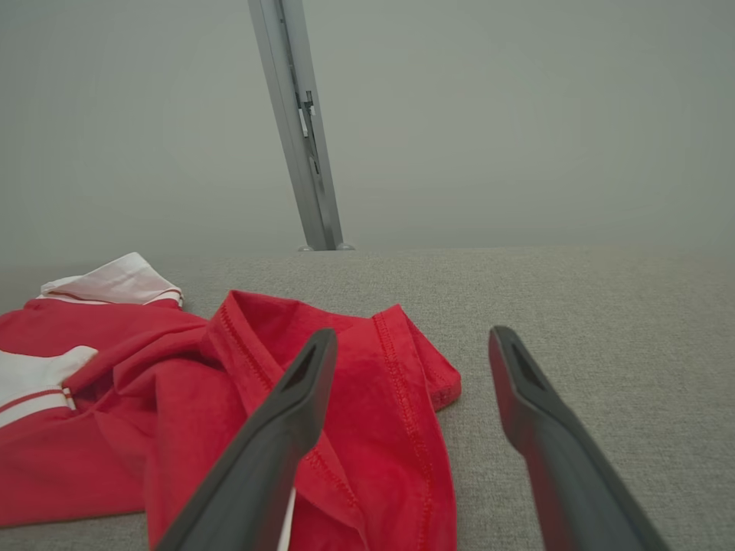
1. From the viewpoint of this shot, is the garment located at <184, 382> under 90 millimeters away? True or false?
false
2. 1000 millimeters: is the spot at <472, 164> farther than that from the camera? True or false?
false
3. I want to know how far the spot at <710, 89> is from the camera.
489 millimeters
